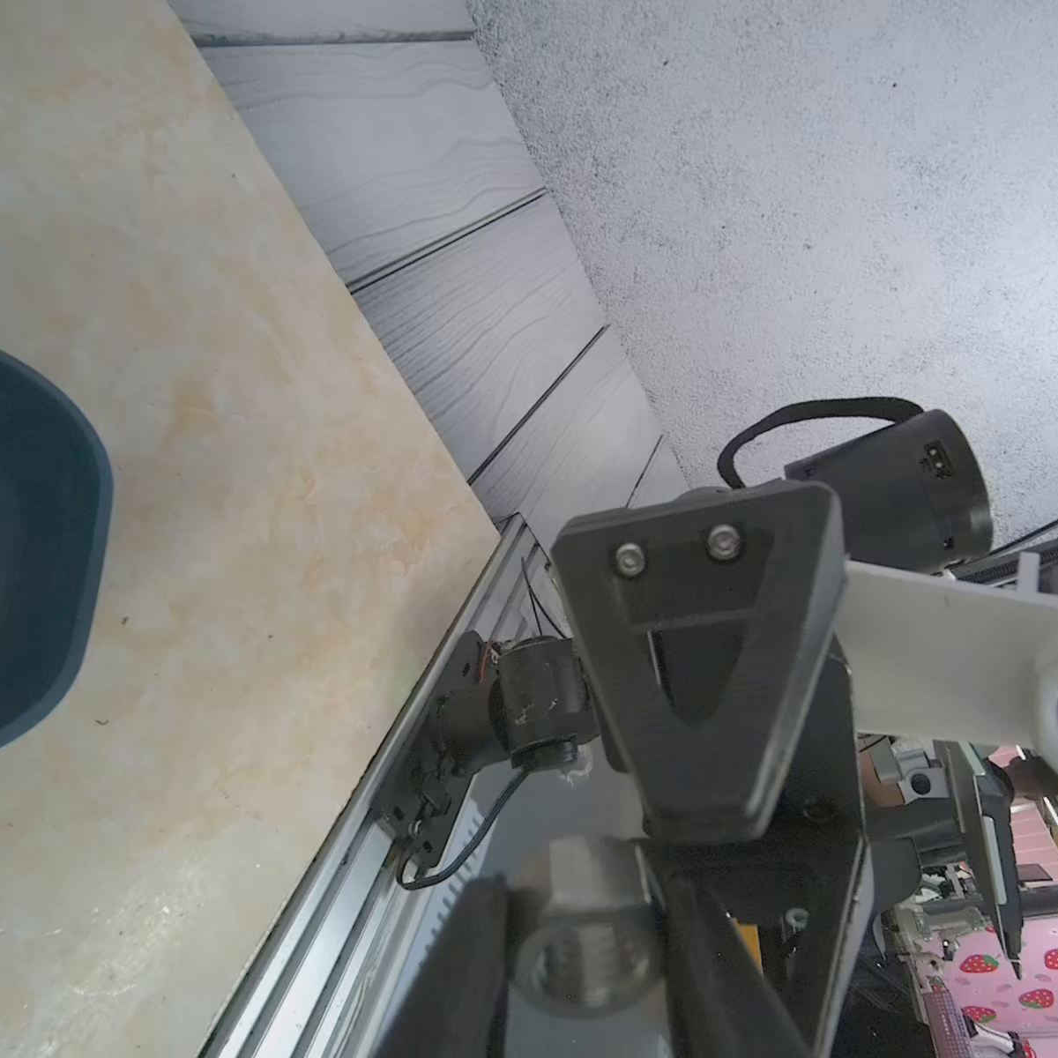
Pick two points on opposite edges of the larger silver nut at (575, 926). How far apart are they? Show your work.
Actual size ≈ 2.0 cm
Opposite edges: (510, 926), (658, 926)
Apparent size = 658 - 510 = 148 px
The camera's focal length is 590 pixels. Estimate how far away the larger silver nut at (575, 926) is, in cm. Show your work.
Depth = focal length · actual size / apparent size = 590 · 2.0 / 148 = 8.0 cm
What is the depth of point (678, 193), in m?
0.580
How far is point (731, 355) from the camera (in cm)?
64.8
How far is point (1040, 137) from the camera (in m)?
0.511
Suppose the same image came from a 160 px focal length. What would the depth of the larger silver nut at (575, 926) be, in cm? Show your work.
Depth = focal length · actual size / apparent size = 160 · 2.0 / 148 = 2.2 cm
